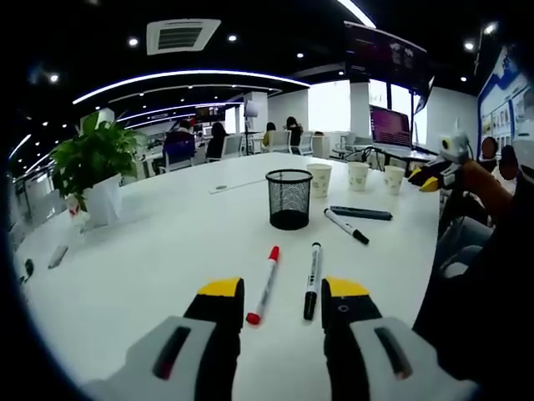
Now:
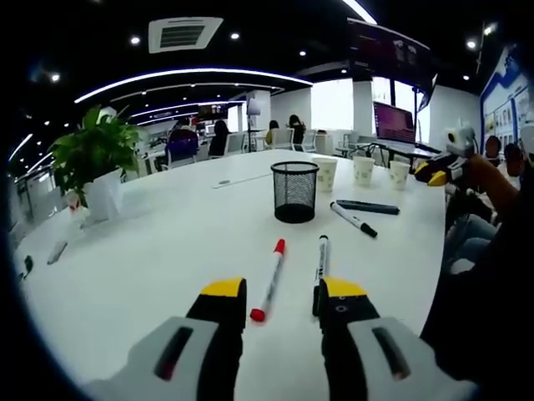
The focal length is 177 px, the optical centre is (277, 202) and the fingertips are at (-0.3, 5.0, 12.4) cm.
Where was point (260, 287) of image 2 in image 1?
[255, 292]
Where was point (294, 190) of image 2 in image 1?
[289, 198]
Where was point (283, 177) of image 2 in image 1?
[277, 186]
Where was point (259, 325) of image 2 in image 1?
[255, 327]
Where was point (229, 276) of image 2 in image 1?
[226, 276]
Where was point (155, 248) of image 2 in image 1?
[154, 253]
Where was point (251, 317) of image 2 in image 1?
[247, 320]
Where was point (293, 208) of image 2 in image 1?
[288, 214]
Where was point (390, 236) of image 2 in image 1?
[382, 243]
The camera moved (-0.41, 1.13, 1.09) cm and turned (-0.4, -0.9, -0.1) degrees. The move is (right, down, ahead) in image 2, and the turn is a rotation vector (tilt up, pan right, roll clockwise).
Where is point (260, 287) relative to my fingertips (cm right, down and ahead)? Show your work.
Same point in image 1: (255, 292)
Lens distortion: small
With the camera's turn undone = (255, 292) rotated by (0.4, 0.9, 0.1) degrees = (258, 290)
Shift in y = 290 - 287 = 3 px, too small to triangulate
Depth by eye ≈ 18.2 cm
Right of the camera ≈ -2.0 cm
Down from the camera ≈ 9.5 cm
From the fingertips = (right, down, depth) - fingertips = (-2.0, 9.5, 18.2) - (-0.3, 5.0, 12.4) = (-1.7, 4.5, 5.8) cm
Is that point where the fingertips would close? no
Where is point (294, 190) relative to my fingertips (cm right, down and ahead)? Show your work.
Same point in image 1: (289, 198)
Lens distortion: small
With the camera's turn undone = (289, 198) rotated by (0.4, 0.9, 0.1) degrees = (292, 197)
Shift in y = 197 - 190 = 7 px, too small to triangulate
Depth by eye ≈ 30.0 cm
Right of the camera = (x - centre x) × depth / focal length = (294 - 277) × 30.0 / 177 = 2.9 cm
Down from the camera = (y - centre y) × depth / focal length = (190 - 202) × 30.0 / 177 = -2.0 cm
From the fingertips = (right, down, depth) - fingertips = (2.9, -2.0, 30.0) - (-0.3, 5.0, 12.4) = (3.2, -7.0, 17.6) cm
Is that point where the fingertips would close? no
